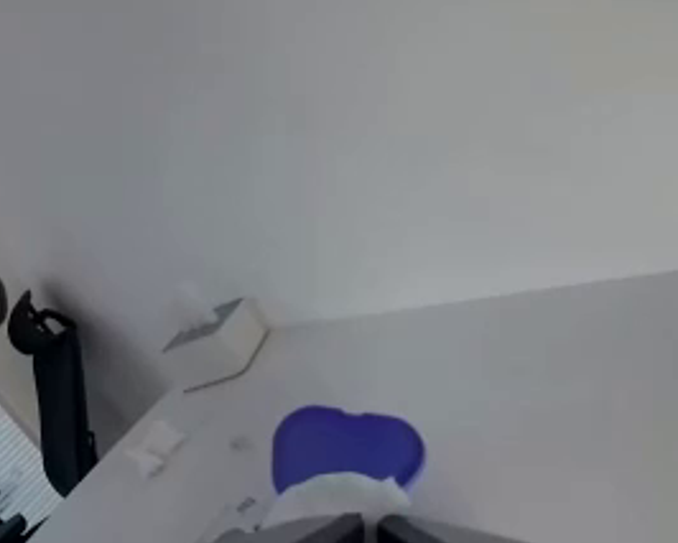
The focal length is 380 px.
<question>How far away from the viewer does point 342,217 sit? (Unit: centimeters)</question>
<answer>Around 45.7 centimeters.</answer>
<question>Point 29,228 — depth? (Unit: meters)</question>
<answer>Estimated at 0.860 meters.</answer>
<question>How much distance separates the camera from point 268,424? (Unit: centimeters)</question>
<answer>38.1 centimeters, roughly.</answer>
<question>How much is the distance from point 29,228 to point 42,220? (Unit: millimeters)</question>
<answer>Roughly 108 millimeters in a straight line.</answer>
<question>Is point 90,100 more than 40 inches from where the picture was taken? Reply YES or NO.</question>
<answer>NO</answer>
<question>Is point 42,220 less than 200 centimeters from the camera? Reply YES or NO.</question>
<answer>YES</answer>
